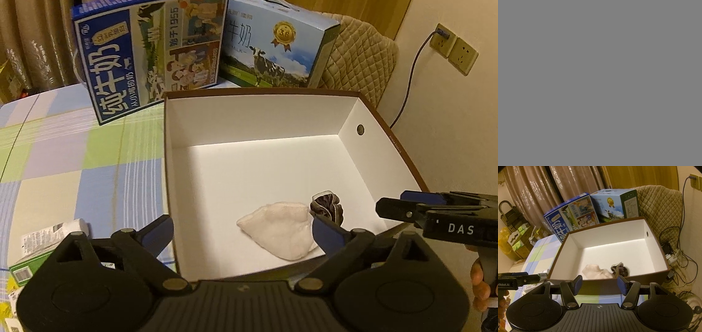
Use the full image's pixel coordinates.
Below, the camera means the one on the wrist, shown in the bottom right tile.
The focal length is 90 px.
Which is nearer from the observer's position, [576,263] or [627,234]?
[627,234]

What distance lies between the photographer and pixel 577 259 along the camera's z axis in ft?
1.493

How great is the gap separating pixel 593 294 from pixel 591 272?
0.079m

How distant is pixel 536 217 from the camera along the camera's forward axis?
1.503m

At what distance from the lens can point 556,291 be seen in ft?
0.273

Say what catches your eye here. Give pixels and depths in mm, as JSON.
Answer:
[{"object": "quilted chair", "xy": [660, 208], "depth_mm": 488}]

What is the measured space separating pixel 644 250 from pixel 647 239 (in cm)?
5.0

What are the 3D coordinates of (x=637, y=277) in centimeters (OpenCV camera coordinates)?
(7.5, 4.7, 17.9)

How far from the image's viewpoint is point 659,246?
231mm

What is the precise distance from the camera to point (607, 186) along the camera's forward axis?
110.6 cm

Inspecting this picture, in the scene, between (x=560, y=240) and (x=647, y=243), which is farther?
(x=560, y=240)

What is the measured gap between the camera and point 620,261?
0.379 meters

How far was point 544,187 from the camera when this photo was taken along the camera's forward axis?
106.5 centimetres

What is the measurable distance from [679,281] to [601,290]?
1.995 feet

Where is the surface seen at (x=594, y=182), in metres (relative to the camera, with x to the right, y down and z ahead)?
(-0.074, -1.005, 1.065)

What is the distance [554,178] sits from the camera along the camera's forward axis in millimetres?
997

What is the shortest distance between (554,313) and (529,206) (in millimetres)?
2108

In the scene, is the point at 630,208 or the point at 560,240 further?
the point at 560,240
